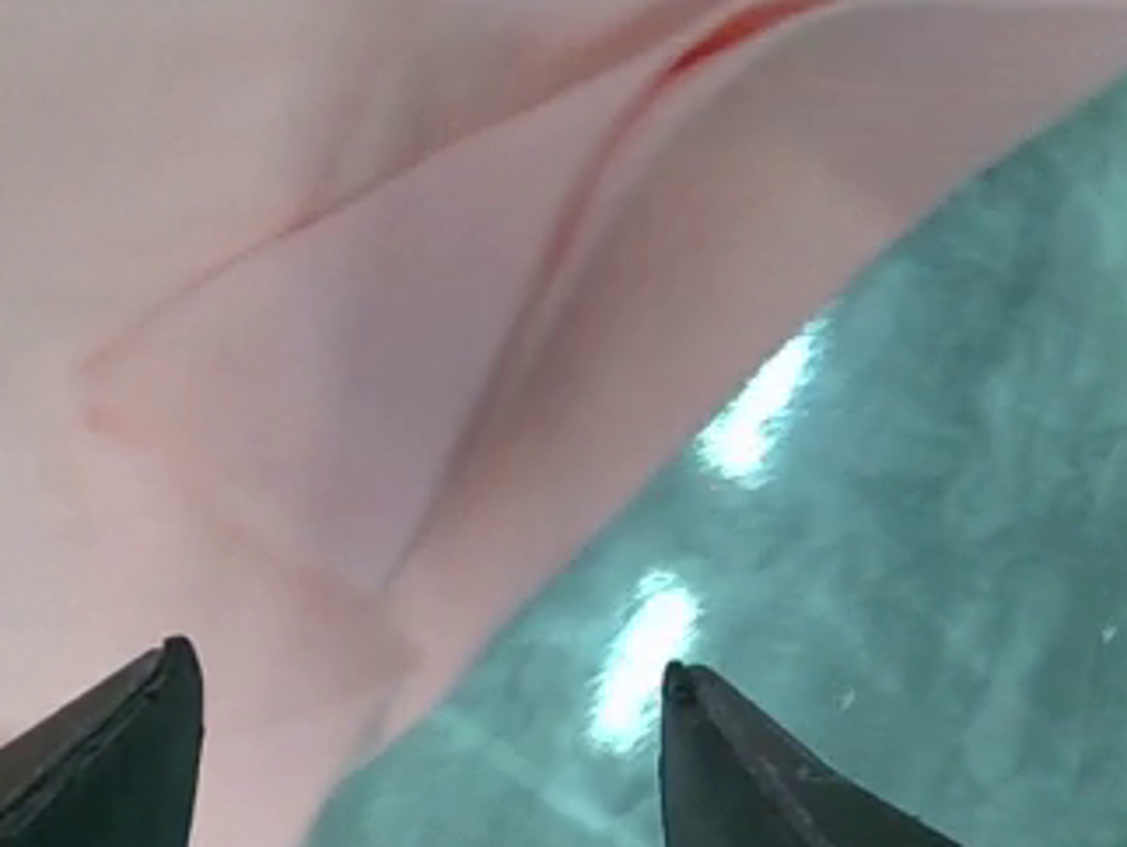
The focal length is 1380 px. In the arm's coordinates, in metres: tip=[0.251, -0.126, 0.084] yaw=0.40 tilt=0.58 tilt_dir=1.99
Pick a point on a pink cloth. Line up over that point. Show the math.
Pink cloth: pixel (33, 176)
Where the gripper would land: (455, 501)
Error right in the picture ≈ -0.063 m
Error up in the picture ≈ 0.051 m
Picture right, in the arm's axes = (cos(yaw), sin(yaw)) = (cos(0.40), sin(0.40)) = (0.921, 0.389)
Picture up, in the arm's axes = (-sin(yaw), cos(yaw)) = (-0.389, 0.921)
Move = error right · picture right + error up · picture up = -0.063 · (0.921, 0.389) + 0.051 · (-0.389, 0.921) = (-0.078, 0.022) m
Target = tip + move = (0.251, -0.126) + (-0.078, 0.022) = (0.173, -0.104) m
Length of the move = √((-0.078)² + 0.022²) = 0.081 m
Already lined up (within 0.02 m)? 0.081 ≥ 0.02, so no
